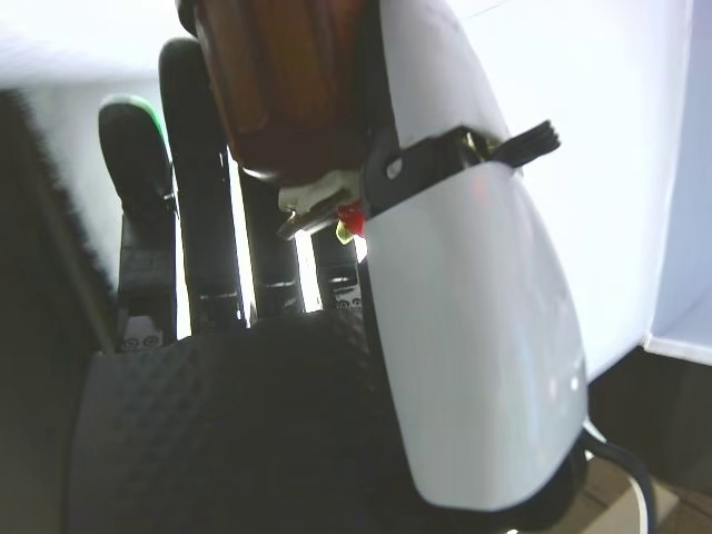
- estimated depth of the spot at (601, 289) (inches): 7.2
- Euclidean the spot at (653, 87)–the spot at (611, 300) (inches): 3.9
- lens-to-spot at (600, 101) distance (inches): 6.0
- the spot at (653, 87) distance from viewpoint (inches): 5.3
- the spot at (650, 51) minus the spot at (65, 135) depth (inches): -4.6
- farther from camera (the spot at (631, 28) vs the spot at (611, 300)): spot at (611, 300)
